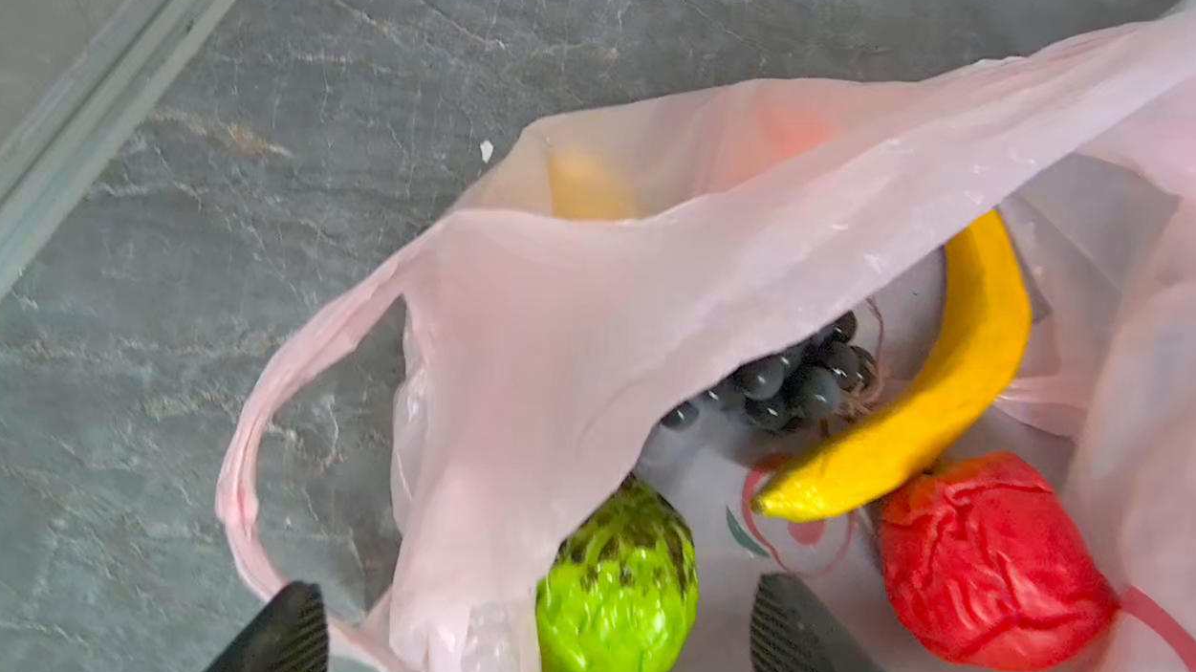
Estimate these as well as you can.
[request] If the banana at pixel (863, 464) were nudged slightly to the left from the camera's view, would the banana and the green bumpy fruit at pixel (621, 591) end up further apart or closer together?
[reply] closer together
[request] With a gradient filter shading the lower part of the frame, which of the banana or the red fruit at pixel (997, 591) receives heavier shading?
[reply] the red fruit
[request] To swap the red fruit at pixel (997, 591) and the green bumpy fruit at pixel (621, 591), which way should someone at the camera slide the red fruit at pixel (997, 591), left or right?
[reply] left
[request] Taking the top-left corner as the origin, which would have the maximum y pixel coordinate, the red fruit at pixel (997, 591) or the banana?
[reply] the red fruit
